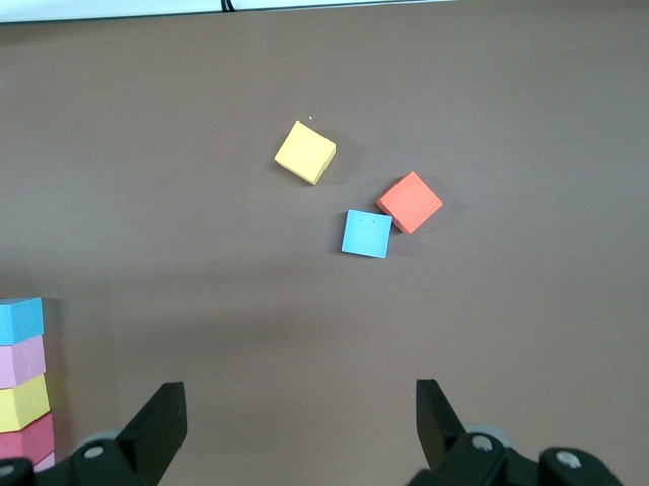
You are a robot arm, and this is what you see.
Should the TCP slide left or right to align with the light blue block at pixel (366,237)? I'm going with right.
Give me the side offset to the orange cube at pixel (409,201), measured from the fingertips. (in cm) Round it. 13 centimeters right, more or less.
Determine the axial distance between the fingertips and the orange cube at pixel (409,201). (in cm) Round it. 38 centimeters or so.
Approach-axis distance from fingertips to the light blue block at pixel (366,237), please. (in cm) Round it. 38 centimeters from the fingertips.
Measure how far the yellow cube at pixel (305,154) is from the gripper's fingertips. (in cm) Round it. It measures 41 centimeters.
